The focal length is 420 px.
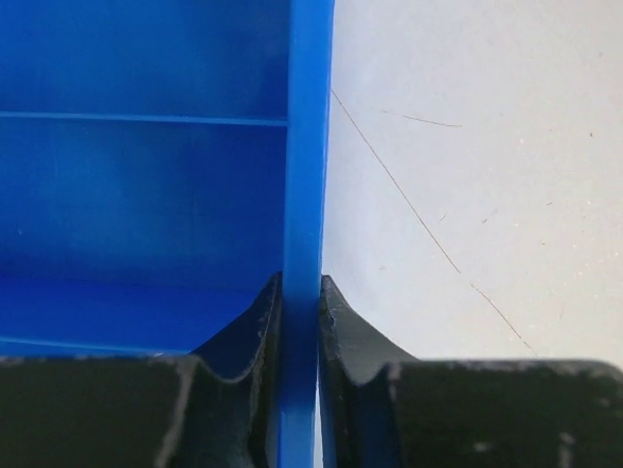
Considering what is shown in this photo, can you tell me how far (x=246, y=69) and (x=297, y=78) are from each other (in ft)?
0.271

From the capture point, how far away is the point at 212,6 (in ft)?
0.561

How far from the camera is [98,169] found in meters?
0.192

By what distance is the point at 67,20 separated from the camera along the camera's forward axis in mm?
175

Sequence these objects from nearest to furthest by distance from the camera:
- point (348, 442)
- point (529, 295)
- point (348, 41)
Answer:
point (348, 442), point (348, 41), point (529, 295)

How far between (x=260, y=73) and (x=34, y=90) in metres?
0.104

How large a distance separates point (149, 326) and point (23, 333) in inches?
1.84

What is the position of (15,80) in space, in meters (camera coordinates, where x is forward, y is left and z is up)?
(0.184, 0.134, 0.070)

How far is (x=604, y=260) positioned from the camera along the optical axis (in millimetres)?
190

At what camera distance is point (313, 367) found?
4.78 inches

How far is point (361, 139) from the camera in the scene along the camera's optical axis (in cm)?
18.4

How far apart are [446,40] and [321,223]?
0.110m

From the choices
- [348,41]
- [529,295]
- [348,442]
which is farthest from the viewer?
[529,295]

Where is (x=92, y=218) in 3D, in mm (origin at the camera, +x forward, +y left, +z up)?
(198, 106, 8)

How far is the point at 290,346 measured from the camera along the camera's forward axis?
0.120 metres

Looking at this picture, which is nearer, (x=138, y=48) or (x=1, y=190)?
(x=138, y=48)

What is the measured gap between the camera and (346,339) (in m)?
0.086

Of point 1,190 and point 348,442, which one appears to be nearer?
point 348,442

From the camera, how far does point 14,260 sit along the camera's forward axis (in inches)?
8.14

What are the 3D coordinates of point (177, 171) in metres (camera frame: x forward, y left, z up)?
(0.190, 0.062, 0.029)

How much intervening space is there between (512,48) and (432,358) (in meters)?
0.146

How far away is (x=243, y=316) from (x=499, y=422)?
77 mm
